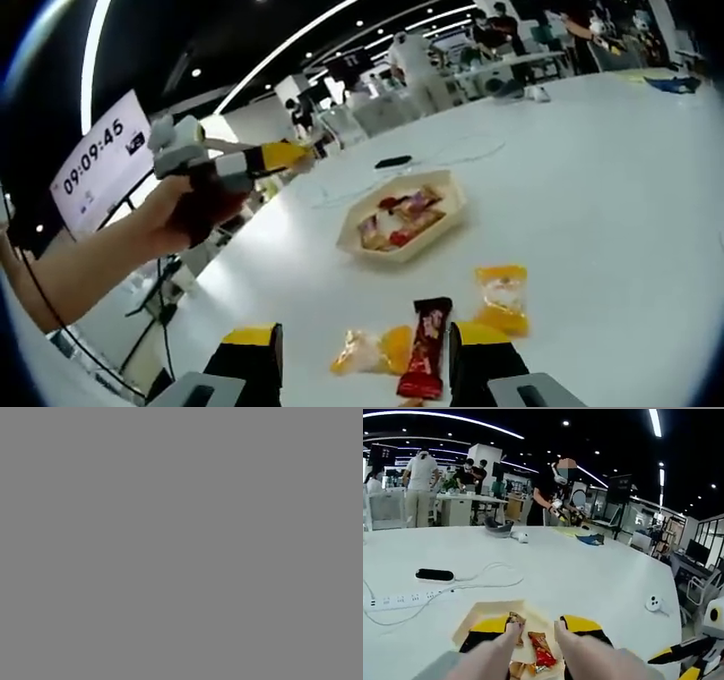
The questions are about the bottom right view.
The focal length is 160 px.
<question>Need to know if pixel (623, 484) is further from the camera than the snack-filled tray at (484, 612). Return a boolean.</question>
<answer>True</answer>
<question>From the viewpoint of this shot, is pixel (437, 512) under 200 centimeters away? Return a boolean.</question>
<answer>False</answer>
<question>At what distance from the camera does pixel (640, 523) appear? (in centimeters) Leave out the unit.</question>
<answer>518.8</answer>
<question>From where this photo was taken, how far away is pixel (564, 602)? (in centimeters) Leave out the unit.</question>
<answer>42.3</answer>
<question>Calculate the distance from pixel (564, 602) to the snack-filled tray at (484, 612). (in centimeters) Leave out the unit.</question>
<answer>22.9</answer>
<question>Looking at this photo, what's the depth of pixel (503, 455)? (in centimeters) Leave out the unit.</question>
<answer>538.9</answer>
